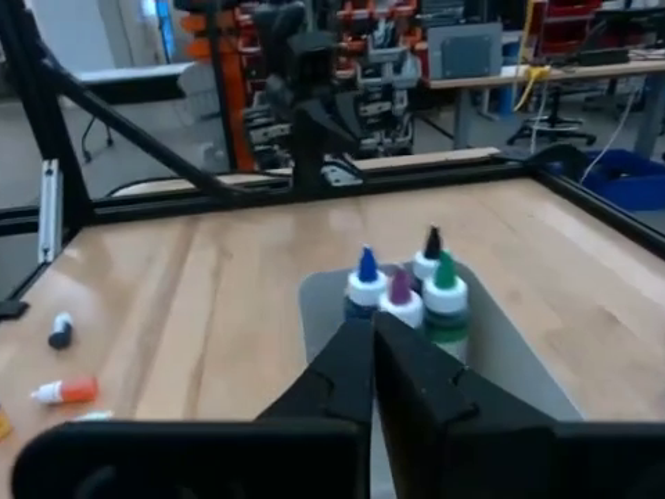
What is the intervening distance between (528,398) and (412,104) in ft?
6.985

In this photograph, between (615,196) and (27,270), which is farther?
(615,196)

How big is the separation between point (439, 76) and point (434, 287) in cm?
207.2

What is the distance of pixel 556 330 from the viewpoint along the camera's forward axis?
401mm

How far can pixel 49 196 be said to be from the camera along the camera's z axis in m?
0.611

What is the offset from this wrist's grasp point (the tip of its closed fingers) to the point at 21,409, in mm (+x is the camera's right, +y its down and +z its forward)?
(-261, 110, 248)

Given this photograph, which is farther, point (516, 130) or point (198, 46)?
point (516, 130)

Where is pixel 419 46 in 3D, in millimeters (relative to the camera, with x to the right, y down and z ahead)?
(410, -965, 2138)

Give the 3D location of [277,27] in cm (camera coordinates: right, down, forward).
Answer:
(-6.0, -24.3, 48.9)

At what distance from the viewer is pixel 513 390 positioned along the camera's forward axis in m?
0.292

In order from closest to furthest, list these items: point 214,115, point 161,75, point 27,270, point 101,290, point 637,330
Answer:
point 637,330 < point 101,290 < point 27,270 < point 214,115 < point 161,75

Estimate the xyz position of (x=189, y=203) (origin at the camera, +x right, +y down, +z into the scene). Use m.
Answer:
(-0.222, -0.072, 0.692)

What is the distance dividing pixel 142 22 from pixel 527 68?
3.655 m

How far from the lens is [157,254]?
22.96 inches

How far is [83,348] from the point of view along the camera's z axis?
42.2cm

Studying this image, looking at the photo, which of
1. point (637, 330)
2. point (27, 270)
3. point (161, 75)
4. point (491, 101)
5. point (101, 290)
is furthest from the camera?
point (491, 101)

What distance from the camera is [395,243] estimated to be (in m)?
0.568

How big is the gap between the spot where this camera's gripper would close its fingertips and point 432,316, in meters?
0.200

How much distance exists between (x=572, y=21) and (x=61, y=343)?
4.180 m

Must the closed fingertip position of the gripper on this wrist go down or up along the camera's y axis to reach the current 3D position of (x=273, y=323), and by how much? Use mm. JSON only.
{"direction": "down", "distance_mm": 53}

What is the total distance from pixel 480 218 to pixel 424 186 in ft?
0.436

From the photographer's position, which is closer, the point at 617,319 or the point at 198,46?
the point at 617,319

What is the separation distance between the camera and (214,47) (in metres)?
2.243

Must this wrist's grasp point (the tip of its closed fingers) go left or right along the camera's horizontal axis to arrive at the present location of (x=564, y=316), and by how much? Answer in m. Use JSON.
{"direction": "right", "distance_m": 0.206}

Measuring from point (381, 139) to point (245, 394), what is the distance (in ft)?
6.510

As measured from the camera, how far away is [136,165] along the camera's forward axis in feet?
10.876

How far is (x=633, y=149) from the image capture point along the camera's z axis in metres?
2.750
